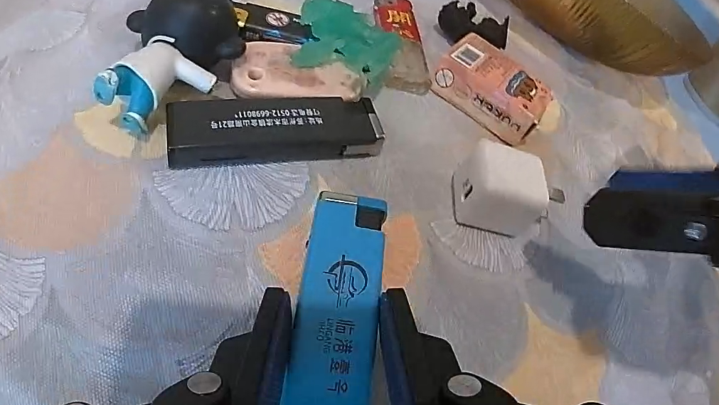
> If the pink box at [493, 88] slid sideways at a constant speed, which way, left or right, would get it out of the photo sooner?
Right
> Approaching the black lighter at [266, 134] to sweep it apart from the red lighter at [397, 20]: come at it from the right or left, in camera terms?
Right
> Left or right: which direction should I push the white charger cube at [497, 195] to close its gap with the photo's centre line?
Left
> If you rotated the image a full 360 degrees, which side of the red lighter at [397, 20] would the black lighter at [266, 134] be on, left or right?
Left
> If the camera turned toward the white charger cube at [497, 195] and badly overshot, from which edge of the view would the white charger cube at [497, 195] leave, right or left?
Left
